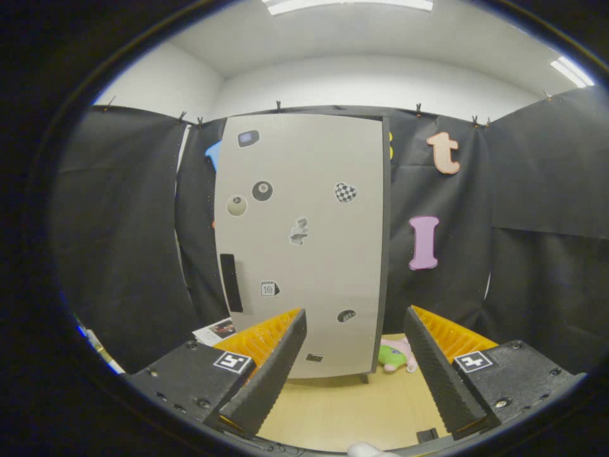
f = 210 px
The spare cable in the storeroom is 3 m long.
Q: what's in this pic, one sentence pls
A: A wrist or gripper camera view of a tall pale panel with stickers on it, standing in front of black curtains, with two gripper fingers in the foreground.
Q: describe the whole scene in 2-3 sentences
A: A tall whitish panel with a dark strip handle and several stickers stands in a space enclosed by black curtains. Colourful letter shapes hang on the curtain to the right, and a pink and green soft-looking item lies low behind the panel. Two dark gripper fingers with orange inner parts and black-and-white markers reach in from the bottom.
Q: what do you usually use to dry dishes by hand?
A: a tea towel
Q: Depth to the surface at (178, 232), please. Measure in mm. Roughly is fine. Digits only.
A: 1097
Q: Given the surface at (309, 214) and the surface at (496, 133), return the one closer to the camera.
A: surface at (309, 214)
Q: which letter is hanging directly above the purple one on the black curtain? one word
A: t
Q: distance from camera to the surface at (309, 167) (mm)? Roughly is fine. Digits only.
A: 379
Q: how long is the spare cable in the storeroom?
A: 3 m
